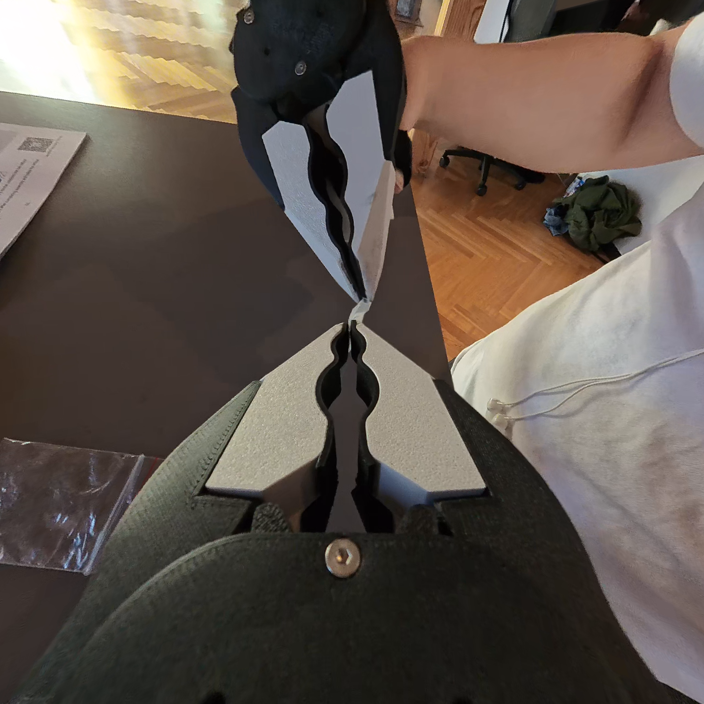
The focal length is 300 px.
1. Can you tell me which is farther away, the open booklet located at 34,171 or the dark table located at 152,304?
The open booklet.
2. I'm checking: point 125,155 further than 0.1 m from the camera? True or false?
True.
